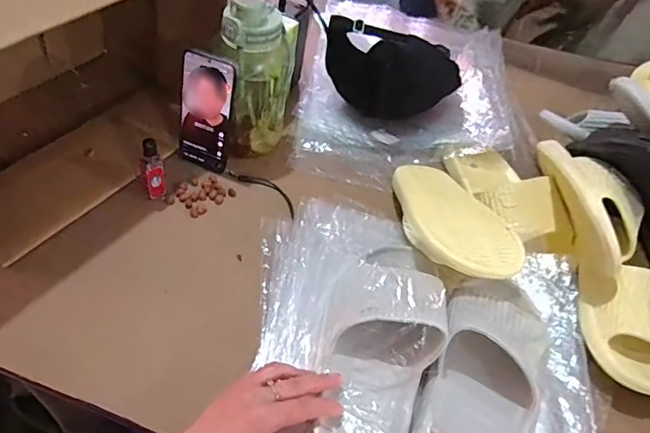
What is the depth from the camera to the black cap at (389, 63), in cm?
73.8
